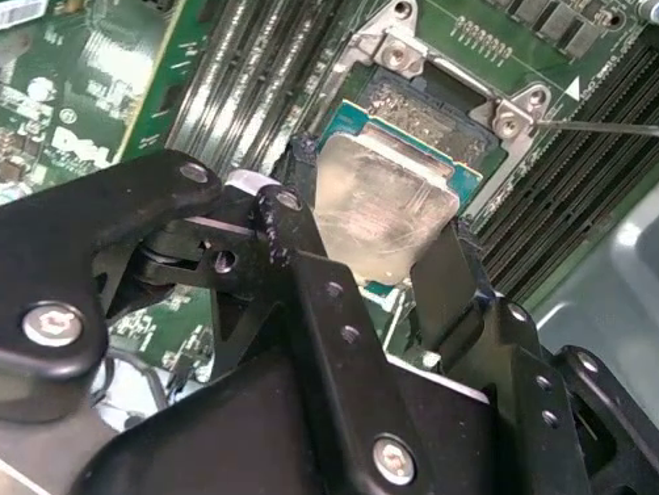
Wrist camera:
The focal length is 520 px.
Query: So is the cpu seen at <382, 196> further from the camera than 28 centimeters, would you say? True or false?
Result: False
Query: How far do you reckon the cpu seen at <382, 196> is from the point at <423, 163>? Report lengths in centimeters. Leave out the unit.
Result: 1.4
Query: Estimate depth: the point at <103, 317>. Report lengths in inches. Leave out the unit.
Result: 2.6
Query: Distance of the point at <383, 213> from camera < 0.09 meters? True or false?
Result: False
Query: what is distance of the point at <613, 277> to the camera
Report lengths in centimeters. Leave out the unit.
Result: 19.8
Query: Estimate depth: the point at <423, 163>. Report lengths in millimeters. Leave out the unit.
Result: 142
